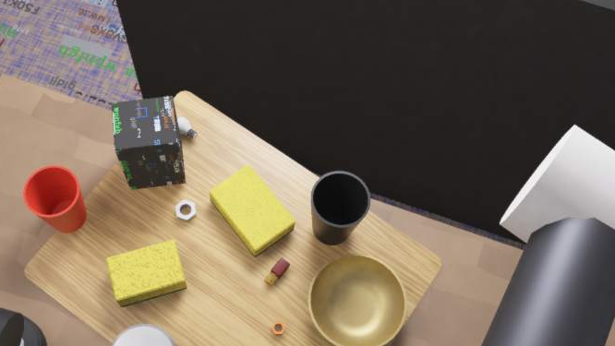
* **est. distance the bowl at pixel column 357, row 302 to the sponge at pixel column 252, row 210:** 18.2 cm
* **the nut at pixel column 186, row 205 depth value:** 99.0 cm
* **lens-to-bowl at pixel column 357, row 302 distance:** 96.0 cm
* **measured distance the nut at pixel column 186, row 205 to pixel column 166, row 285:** 12.4 cm
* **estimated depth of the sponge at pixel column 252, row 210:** 96.8 cm
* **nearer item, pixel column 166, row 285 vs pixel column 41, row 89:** Pixel column 166, row 285
